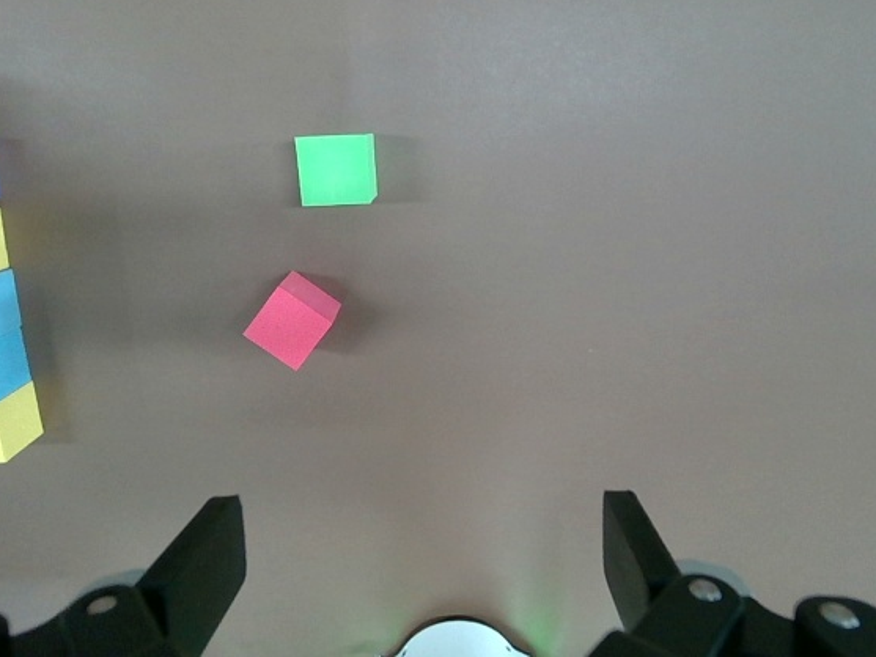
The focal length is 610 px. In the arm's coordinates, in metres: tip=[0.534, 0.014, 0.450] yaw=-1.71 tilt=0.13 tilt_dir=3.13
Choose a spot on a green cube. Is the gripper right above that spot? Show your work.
Green cube: pixel (337, 165)
Where the gripper would land: (441, 232)
Error right in the picture ≈ -0.087 m
Error up in the picture ≈ 0.070 m
Picture right, in the arm's axes = (cos(yaw), sin(yaw)) = (cos(-1.71), sin(-1.71)) = (-0.139, -0.990)
Picture up, in the arm's axes = (-sin(yaw), cos(yaw)) = (0.990, -0.139)
Move = error right · picture right + error up · picture up = -0.087 · (-0.139, -0.990) + 0.070 · (0.990, -0.139) = (0.081, 0.076) m
New position = tip + move = (0.534, 0.014) + (0.081, 0.076) = (0.615, 0.090) m
Distance to move = √(0.081² + 0.076²) = 0.111 m
Lined up (within 0.02 m)? 0.111 ≥ 0.02, so no
